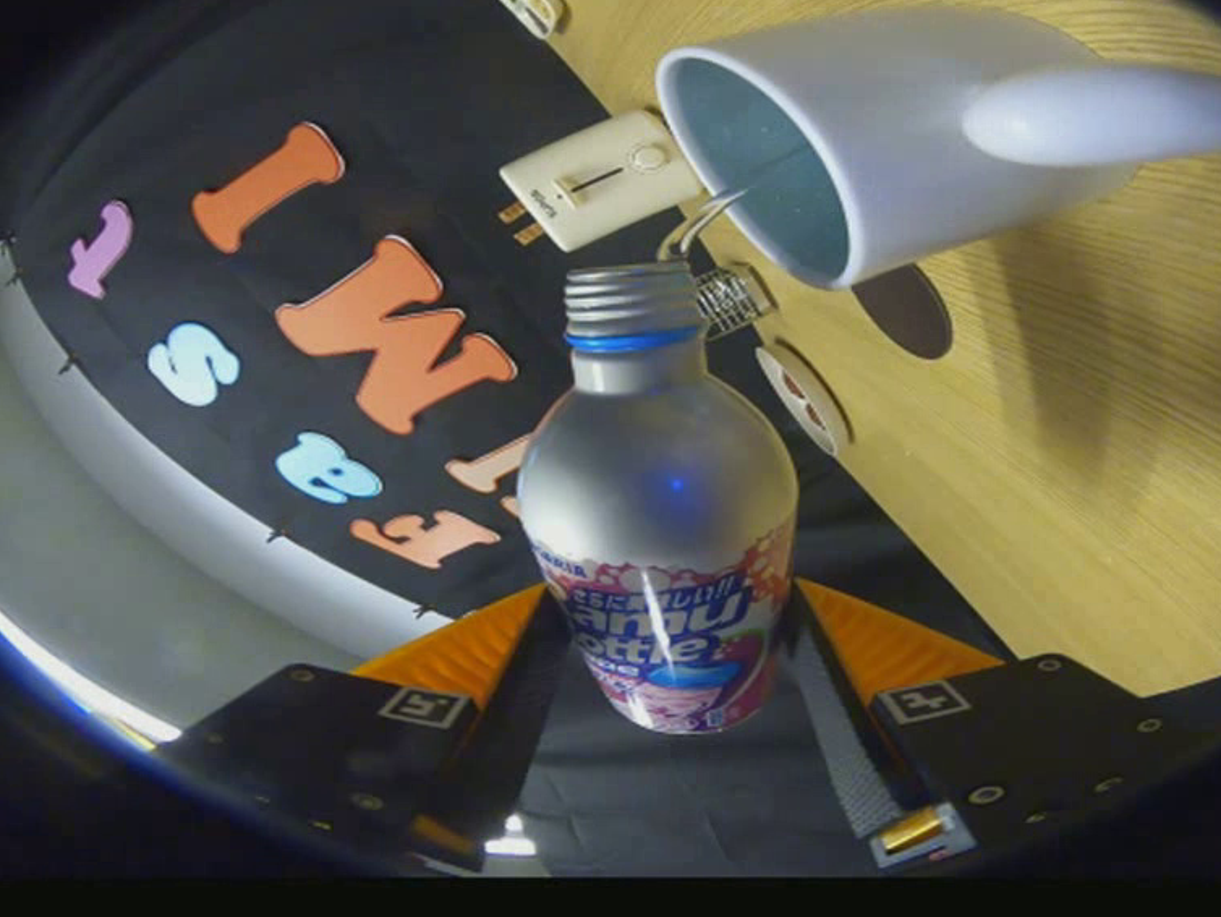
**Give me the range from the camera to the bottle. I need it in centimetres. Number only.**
10.4

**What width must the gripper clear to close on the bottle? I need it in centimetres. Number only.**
6.3

